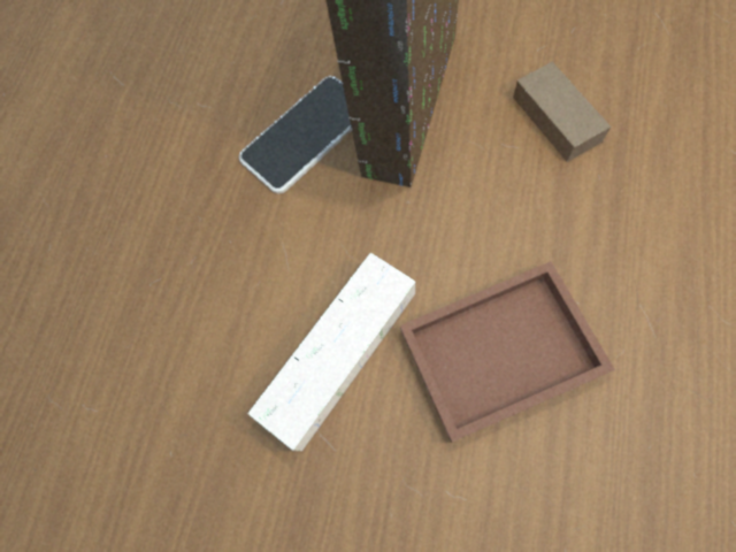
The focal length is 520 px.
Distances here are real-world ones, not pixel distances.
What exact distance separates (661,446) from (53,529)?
53.1 cm

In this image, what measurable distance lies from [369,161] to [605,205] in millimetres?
237

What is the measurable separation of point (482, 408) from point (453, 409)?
0.082 feet

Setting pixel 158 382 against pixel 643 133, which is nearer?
pixel 158 382

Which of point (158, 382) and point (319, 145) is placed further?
point (319, 145)

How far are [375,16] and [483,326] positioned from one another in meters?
0.278

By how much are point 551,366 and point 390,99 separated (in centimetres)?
27.0

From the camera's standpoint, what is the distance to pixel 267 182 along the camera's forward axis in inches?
21.59

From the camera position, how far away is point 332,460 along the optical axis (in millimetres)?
457

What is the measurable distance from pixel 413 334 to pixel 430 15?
0.271 m

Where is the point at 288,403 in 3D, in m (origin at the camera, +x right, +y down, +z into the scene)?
(-0.068, 0.108, 0.440)

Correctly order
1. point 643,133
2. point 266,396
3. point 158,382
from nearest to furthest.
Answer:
point 266,396 → point 158,382 → point 643,133

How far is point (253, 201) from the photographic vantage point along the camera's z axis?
55.1 centimetres

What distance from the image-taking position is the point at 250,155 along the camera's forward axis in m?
0.561

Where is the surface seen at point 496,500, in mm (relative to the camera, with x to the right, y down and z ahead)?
(107, 188, 435)

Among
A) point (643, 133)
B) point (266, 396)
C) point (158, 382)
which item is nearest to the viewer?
point (266, 396)

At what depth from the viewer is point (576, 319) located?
45.8cm

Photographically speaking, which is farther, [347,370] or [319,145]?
[319,145]

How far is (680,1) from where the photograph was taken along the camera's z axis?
58.8 cm

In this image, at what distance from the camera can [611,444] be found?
1.447 feet

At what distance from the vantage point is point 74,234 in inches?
21.96

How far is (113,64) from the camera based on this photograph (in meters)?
0.632

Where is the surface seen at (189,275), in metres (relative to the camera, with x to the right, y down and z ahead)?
(-0.182, -0.001, 0.529)
